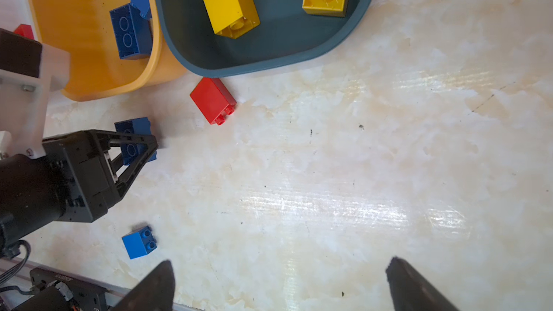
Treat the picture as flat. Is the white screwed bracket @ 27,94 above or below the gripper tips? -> Above
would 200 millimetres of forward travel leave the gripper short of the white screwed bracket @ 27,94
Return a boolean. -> False
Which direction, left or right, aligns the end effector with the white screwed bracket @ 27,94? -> Left
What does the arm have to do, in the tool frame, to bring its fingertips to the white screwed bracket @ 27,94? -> Left by 200 millimetres, up by 25 millimetres, forward by 129 millimetres
